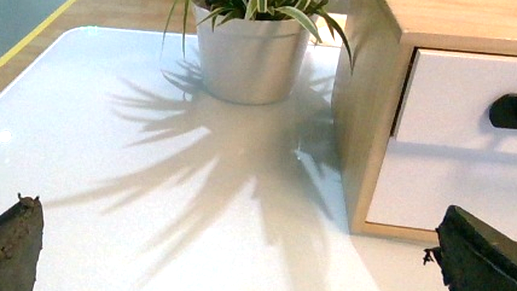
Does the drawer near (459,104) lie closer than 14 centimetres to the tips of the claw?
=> No
